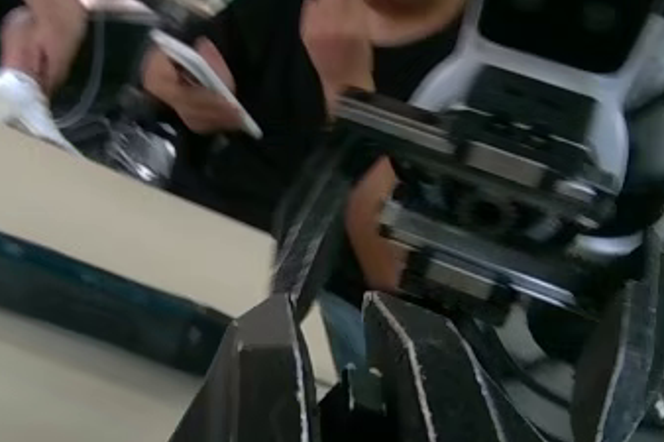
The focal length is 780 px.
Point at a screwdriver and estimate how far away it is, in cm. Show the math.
Position in the image: (77, 297)
Endpoints: (64, 329), (87, 264)
Size in the image = √((87 - 64)² + (329 - 264)²) = 69 px
Actual size ≈ 3.6 cm
Depth = focal length × actual size / size in the image = 780 × 3.6 / 69 = 40.7 cm
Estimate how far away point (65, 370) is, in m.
0.387
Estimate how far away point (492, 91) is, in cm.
20.1
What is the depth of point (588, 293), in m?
0.199
